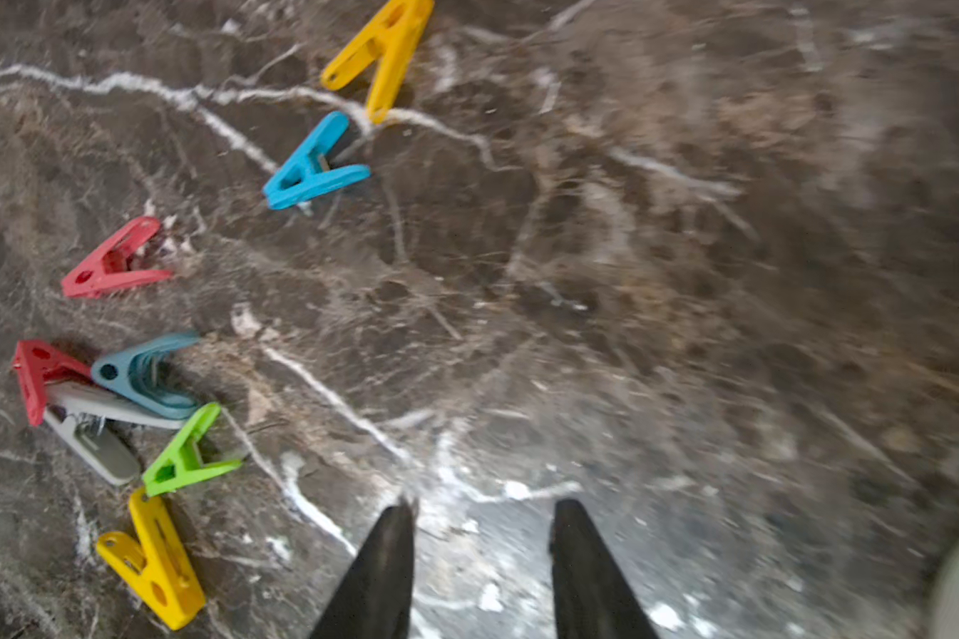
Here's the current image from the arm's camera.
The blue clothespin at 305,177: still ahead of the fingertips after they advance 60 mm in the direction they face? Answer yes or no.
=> yes
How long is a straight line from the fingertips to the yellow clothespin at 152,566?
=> 196 mm
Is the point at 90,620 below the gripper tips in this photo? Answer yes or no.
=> yes
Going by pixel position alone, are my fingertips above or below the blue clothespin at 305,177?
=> below
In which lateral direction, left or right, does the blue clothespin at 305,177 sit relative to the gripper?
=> left
